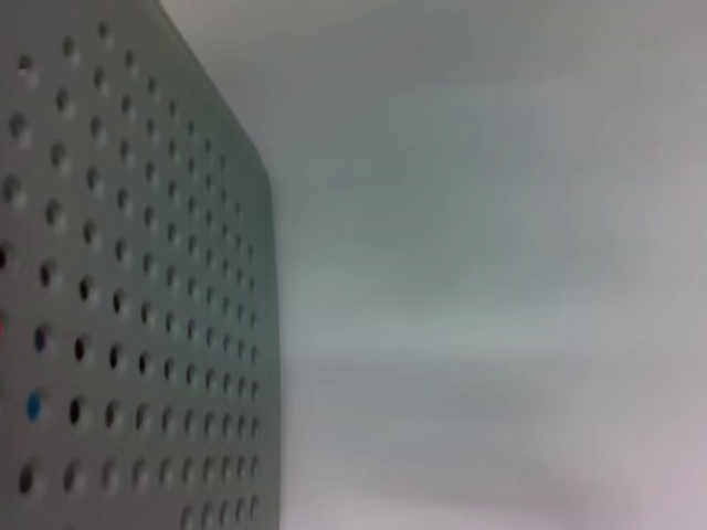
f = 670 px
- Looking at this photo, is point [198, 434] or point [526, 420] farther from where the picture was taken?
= point [526, 420]
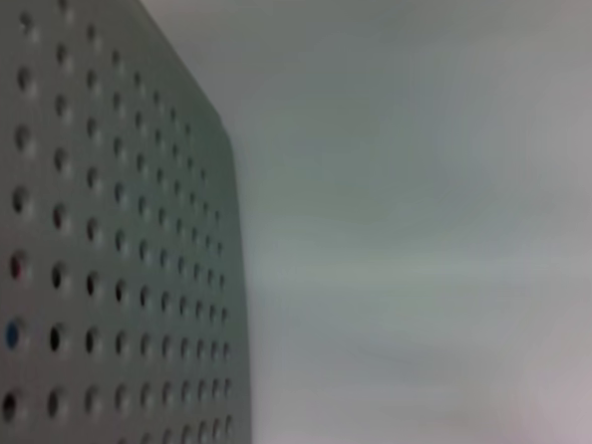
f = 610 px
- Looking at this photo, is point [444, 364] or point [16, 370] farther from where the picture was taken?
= point [444, 364]
